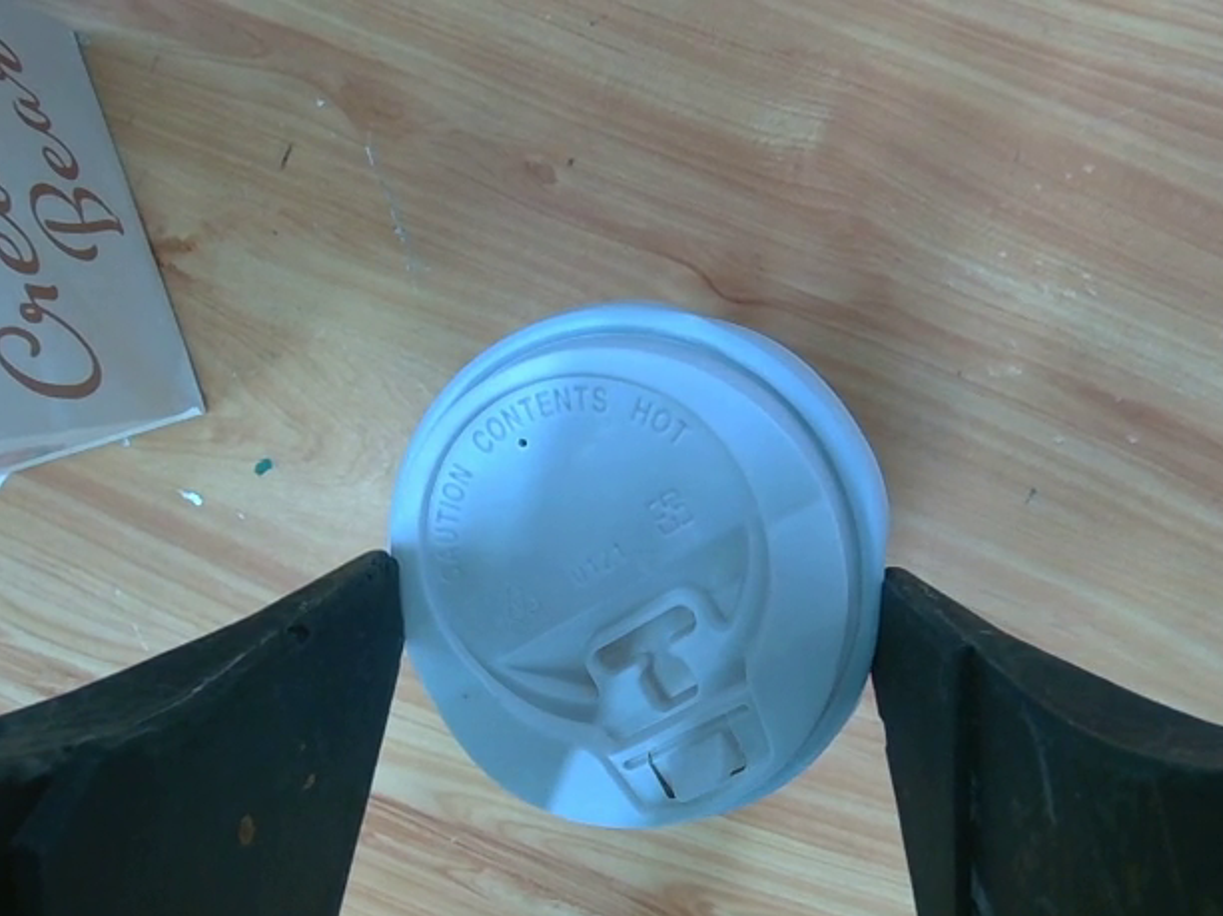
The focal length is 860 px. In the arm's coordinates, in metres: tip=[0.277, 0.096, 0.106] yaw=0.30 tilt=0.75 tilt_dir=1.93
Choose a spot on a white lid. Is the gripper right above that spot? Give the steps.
White lid: at (639, 509)
Where the gripper would land: (635, 577)
Offset right in the picture: about 0.003 m
Offset up in the picture: about 0.015 m
Picture right, in the arm's axes = (cos(yaw), sin(yaw)) = (cos(0.30), sin(0.30)) = (0.955, 0.296)
Picture up, in the arm's axes = (-sin(yaw), cos(yaw)) = (-0.296, 0.955)
Move = offset right * picture right + offset up * picture up = 0.003 * (0.955, 0.296) + 0.015 * (-0.296, 0.955) = (-0.002, 0.015) m
New position = tip + move = (0.277, 0.096) + (-0.002, 0.015) = (0.275, 0.111) m
Length of the move = sqrt((-0.002)^2 + 0.015^2) = 0.015 m
Lined up (within 0.02 m)? 0.015 < 0.02, so yes
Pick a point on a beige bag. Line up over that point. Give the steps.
Beige bag: at (10, 360)
Where the gripper would land: (635, 577)
Offset right in the picture: about -0.140 m
Offset up in the picture: about 0.039 m
Picture right, in the arm's axes = (cos(yaw), sin(yaw)) = (cos(0.30), sin(0.30)) = (0.955, 0.296)
Picture up, in the arm's axes = (-sin(yaw), cos(yaw)) = (-0.296, 0.955)
Move = offset right * picture right + offset up * picture up = -0.140 * (0.955, 0.296) + 0.039 * (-0.296, 0.955) = (-0.145, -0.004) m
New position = tip + move = (0.277, 0.096) + (-0.145, -0.004) = (0.132, 0.092) m
Length of the move = sqrt((-0.145)^2 + (-0.004)^2) = 0.145 m
Already lined up (within 0.02 m)? 0.145 >= 0.02, so no
